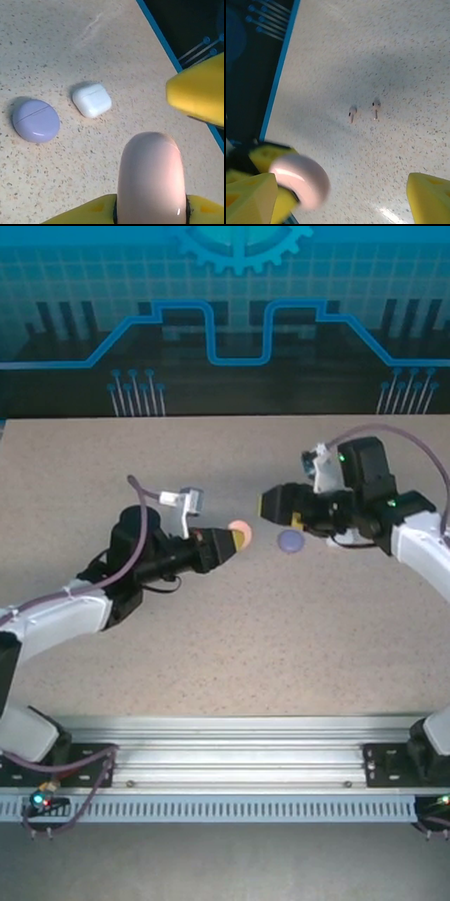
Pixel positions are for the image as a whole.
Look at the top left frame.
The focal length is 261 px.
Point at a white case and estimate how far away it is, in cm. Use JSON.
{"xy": [92, 100], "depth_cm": 34.6}
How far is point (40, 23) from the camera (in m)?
0.372
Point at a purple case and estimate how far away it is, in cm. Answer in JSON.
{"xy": [36, 120], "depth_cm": 26.8}
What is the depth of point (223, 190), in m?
0.553
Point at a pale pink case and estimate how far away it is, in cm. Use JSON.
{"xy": [150, 189], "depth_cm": 6.8}
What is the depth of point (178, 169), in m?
0.076
